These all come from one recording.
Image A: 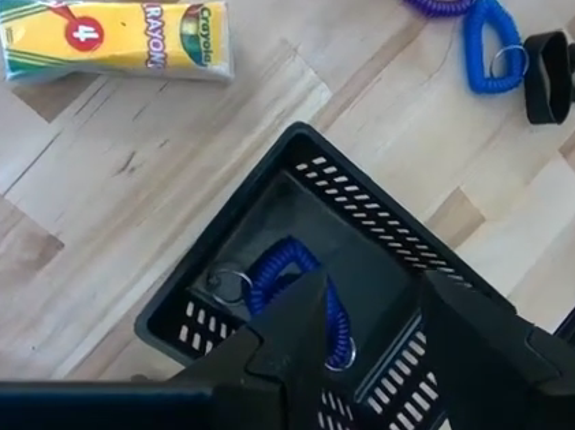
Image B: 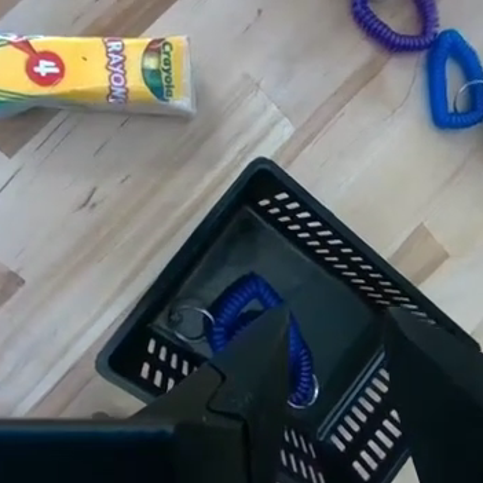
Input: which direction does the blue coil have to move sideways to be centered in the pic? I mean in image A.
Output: left
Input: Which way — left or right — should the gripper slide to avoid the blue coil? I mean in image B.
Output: left
